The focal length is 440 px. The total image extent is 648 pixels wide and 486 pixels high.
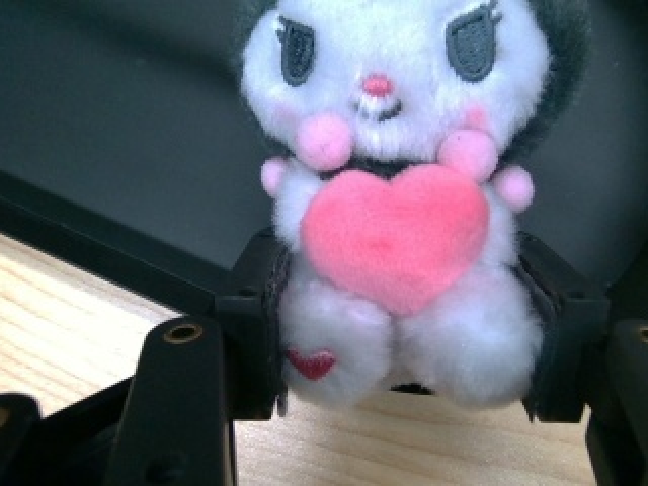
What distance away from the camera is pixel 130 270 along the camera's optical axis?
121 millimetres

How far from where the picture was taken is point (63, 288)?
14.0cm

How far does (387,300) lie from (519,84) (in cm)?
3.7

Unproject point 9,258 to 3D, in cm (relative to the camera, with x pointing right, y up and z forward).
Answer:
(-9.7, -0.5, 14.3)

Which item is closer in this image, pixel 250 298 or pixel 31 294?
pixel 250 298

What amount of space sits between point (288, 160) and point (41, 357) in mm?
111

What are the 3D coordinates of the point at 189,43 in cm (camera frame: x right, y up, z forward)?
(-4.1, 6.2, 13.9)

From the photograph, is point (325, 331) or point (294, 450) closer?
point (325, 331)

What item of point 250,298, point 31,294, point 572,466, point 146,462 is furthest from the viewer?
point 31,294

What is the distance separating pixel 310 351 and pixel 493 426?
0.086 m

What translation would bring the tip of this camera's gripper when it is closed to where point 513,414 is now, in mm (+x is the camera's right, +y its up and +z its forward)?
(37, -43, 11)

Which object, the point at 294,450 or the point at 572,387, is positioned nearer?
the point at 572,387

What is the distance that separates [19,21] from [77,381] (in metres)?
0.114

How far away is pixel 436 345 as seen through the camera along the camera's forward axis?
0.060m

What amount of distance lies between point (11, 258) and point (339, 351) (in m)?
0.128

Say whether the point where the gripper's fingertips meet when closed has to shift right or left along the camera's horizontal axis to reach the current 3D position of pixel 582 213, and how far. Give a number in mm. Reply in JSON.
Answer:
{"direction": "right", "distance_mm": 58}

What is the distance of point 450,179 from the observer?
0.205 feet

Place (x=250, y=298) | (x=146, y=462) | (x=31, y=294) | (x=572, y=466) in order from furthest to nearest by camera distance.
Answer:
(x=31, y=294) > (x=572, y=466) > (x=250, y=298) > (x=146, y=462)

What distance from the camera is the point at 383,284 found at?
0.060 m

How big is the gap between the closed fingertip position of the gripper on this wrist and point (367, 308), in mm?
50

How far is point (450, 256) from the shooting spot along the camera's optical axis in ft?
0.196

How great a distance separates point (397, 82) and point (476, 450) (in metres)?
0.107

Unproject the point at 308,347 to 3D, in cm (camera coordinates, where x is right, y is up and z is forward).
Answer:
(-0.2, -1.5, 6.4)

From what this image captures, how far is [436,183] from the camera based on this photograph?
6.2 cm

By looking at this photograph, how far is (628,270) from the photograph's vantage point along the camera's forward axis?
0.118 metres

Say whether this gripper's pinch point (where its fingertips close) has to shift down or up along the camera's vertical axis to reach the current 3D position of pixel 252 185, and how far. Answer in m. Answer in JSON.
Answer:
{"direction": "up", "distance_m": 0.024}

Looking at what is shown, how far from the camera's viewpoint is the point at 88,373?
5.39 inches
